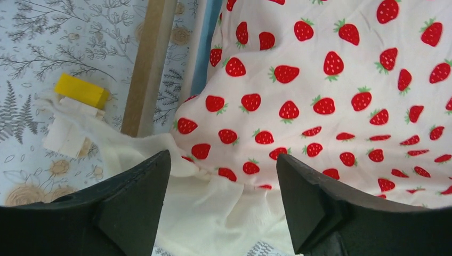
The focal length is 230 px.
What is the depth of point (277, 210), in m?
0.184
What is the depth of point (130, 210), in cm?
8.7
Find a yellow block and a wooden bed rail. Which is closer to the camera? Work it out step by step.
Yellow block: pixel (81, 90), depth ≈ 27.2 cm
Wooden bed rail: pixel (146, 70), depth ≈ 17.2 cm
Compare the depths: 17.2 < 27.2
Closer: wooden bed rail
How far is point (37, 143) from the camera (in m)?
0.284
